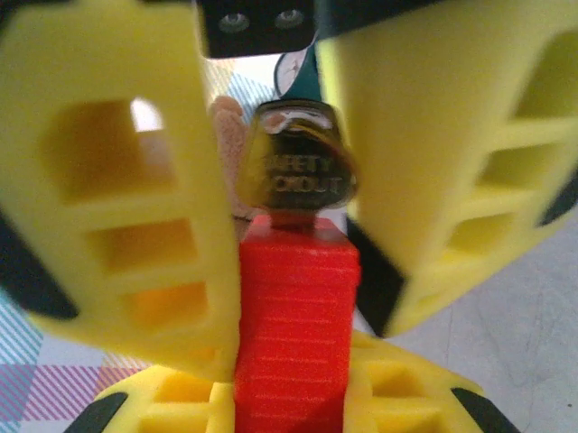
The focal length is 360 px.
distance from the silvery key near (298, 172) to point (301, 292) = 2 cm
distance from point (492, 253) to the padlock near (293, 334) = 3 cm
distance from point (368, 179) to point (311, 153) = 1 cm
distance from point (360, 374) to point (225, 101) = 44 cm
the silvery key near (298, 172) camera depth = 6 cm
